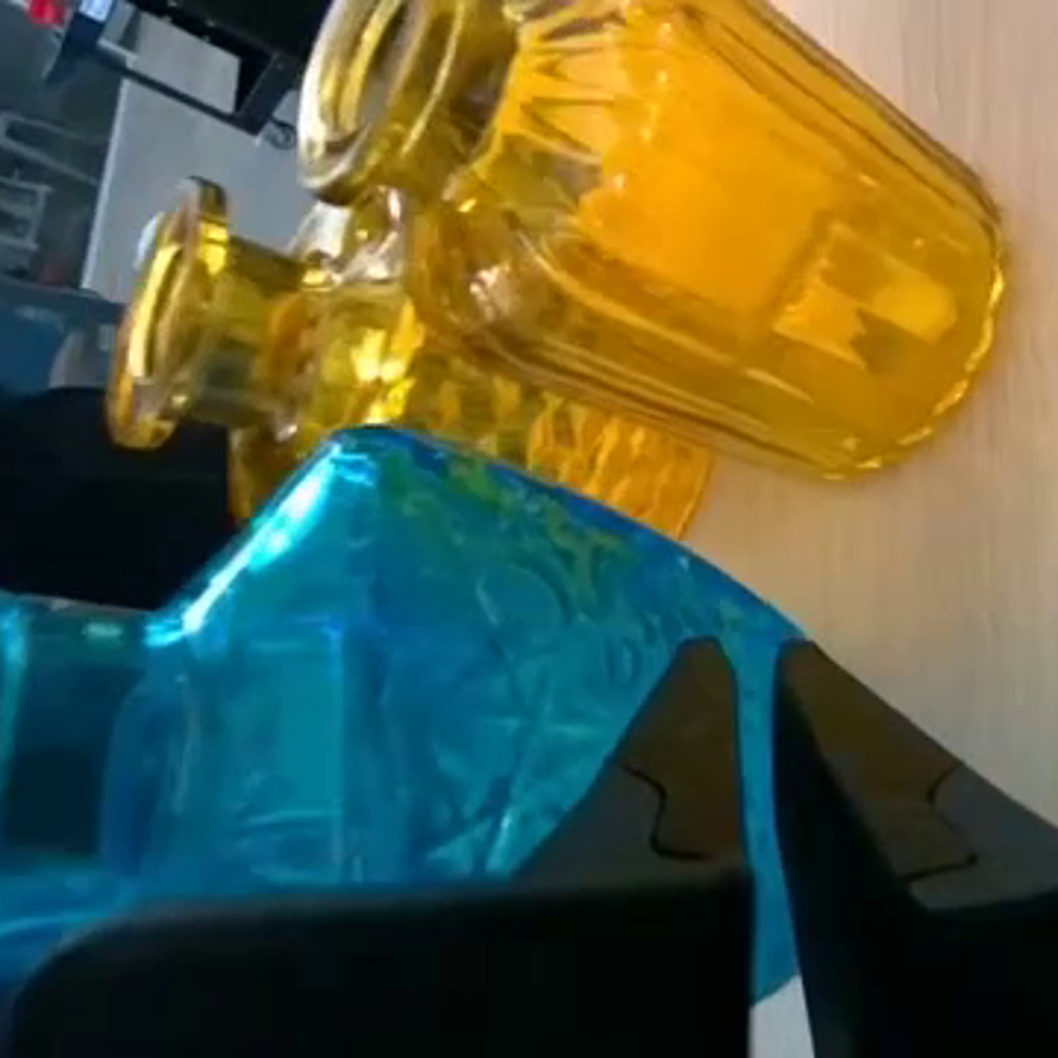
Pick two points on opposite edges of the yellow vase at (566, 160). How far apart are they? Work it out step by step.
True span ~ 10.9 cm
Endpoints: (308, 66), (993, 317)
Span in the image = sqrt((993 - 308)**2 + (317 - 66)**2) = 730 px
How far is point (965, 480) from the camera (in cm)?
15.7
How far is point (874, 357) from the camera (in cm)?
14.9
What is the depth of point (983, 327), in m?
0.16
